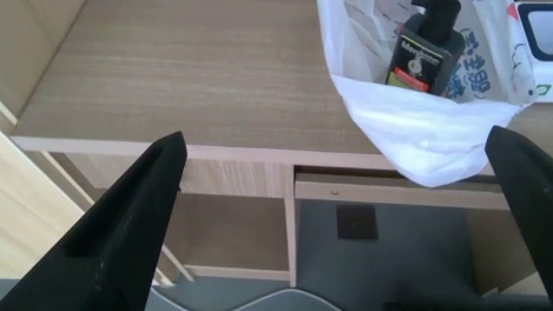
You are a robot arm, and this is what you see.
- Figure out the depth difference between the spot at pixel (60, 212) and the closer spot at pixel (372, 48)
(in cm) Tell me briefly.
- Estimated 12.7 cm.
- Which one is closer to the lens, the spot at pixel (191, 153) or the spot at pixel (479, 292), in this image? Tell me briefly.
- It's the spot at pixel (191, 153).
- How far into the scene is the spot at pixel (19, 159), counting from the camera in cm? Tell me briefly.
- It's about 49.4 cm away.
- Out of the spot at pixel (448, 285) and the spot at pixel (234, 119), which one is the farther away? Tell me briefly.
- the spot at pixel (448, 285)
- Estimate the distance that separates the spot at pixel (479, 292) and the spot at pixel (191, 153). (in cm) Tell me briefly.
- ~91.4 cm
